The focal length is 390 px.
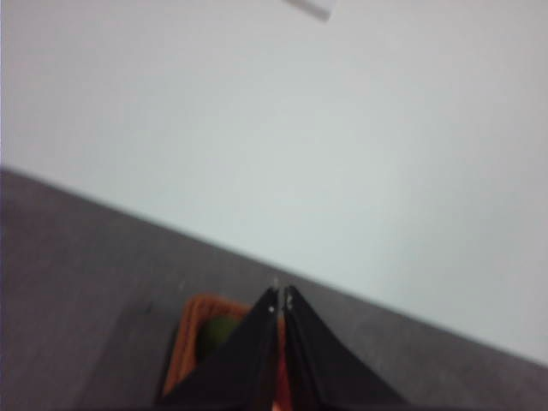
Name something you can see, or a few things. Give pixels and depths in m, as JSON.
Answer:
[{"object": "blurred basket", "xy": [184, 360], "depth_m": 0.331}]

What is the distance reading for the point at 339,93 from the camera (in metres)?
0.70

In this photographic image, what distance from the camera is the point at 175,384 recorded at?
0.30m

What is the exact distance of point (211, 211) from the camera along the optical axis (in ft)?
2.45

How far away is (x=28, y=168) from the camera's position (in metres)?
0.68

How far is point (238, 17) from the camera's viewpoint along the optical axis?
0.65m

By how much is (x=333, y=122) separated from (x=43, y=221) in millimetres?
499

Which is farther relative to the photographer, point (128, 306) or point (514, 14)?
point (514, 14)

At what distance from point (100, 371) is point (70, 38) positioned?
0.53 metres

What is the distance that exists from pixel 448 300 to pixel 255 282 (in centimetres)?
46.4

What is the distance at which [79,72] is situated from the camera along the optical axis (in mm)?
646

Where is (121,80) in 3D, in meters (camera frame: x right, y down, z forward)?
(-0.275, -0.209, 0.657)

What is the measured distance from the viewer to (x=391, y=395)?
2.82 inches

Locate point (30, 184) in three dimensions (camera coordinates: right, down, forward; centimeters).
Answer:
(-43.2, -3.5, 66.4)

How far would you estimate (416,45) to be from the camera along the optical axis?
69.5 centimetres

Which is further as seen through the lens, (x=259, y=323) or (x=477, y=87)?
(x=477, y=87)

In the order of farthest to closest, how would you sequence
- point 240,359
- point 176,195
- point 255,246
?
point 255,246 → point 176,195 → point 240,359

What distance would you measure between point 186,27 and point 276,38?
149 millimetres
